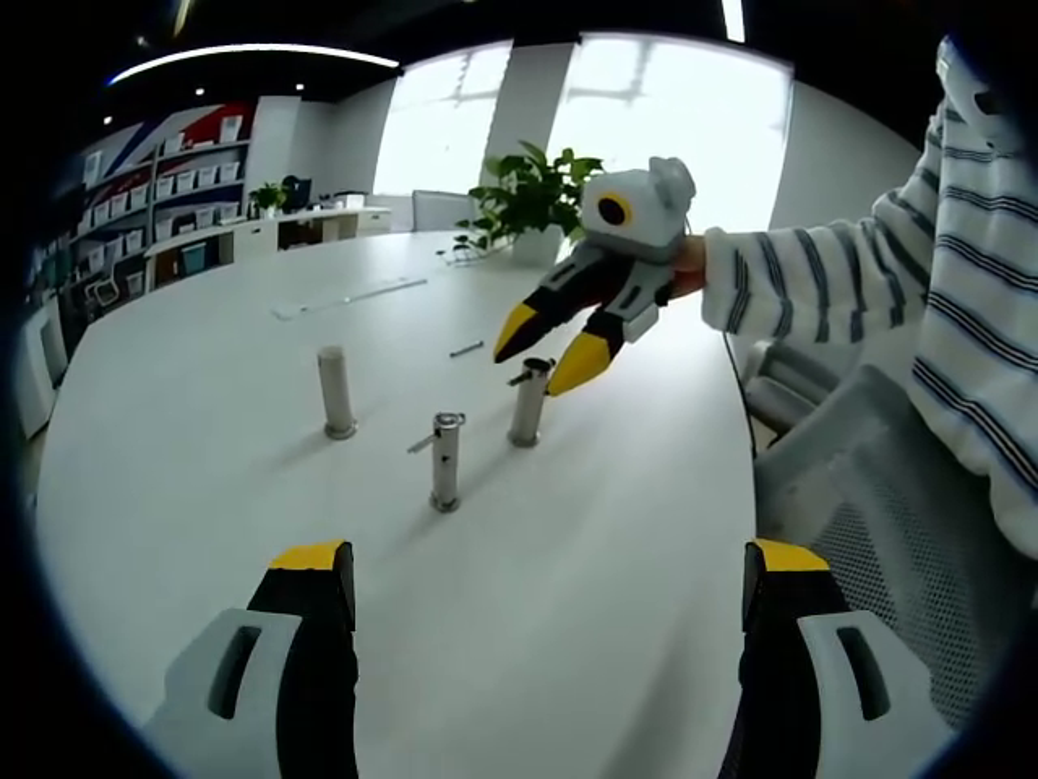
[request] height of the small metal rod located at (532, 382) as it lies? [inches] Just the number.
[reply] 2.6
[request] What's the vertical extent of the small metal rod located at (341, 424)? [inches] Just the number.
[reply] 2.6
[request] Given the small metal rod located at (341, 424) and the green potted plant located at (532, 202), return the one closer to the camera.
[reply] small metal rod
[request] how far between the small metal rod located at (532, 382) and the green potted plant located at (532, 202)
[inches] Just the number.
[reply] 29.7
